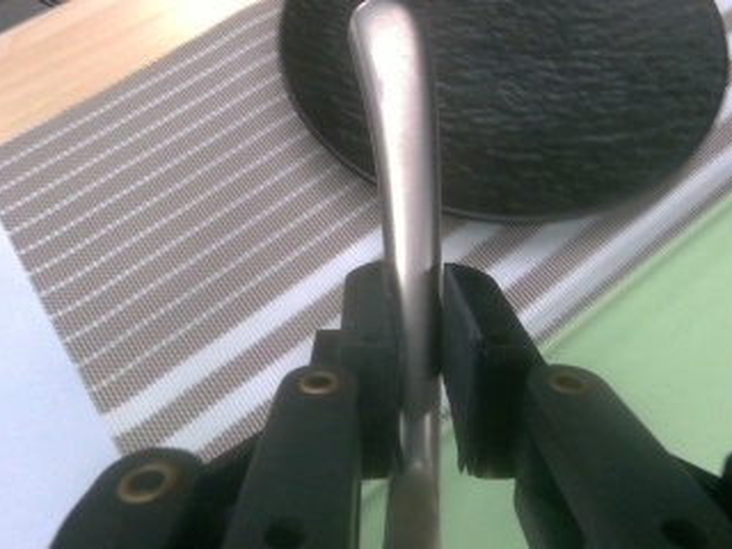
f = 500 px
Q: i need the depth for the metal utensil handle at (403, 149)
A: 0.097m
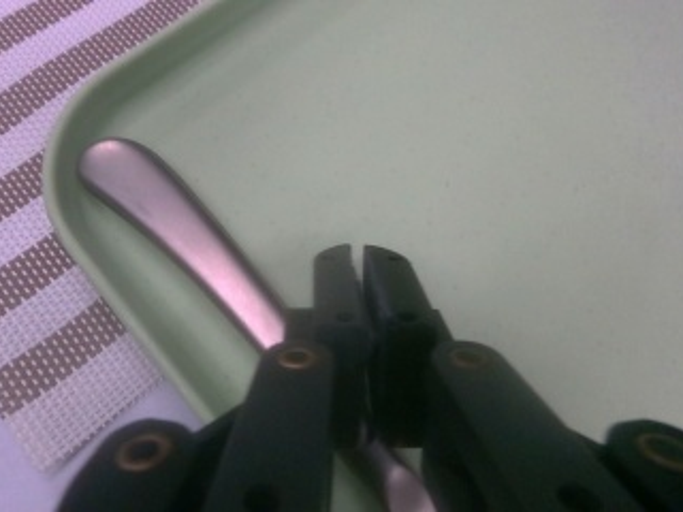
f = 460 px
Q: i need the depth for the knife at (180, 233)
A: 0.114m
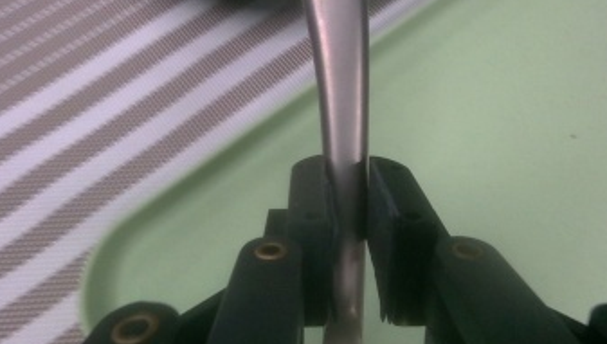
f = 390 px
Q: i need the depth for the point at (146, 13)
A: 0.199m
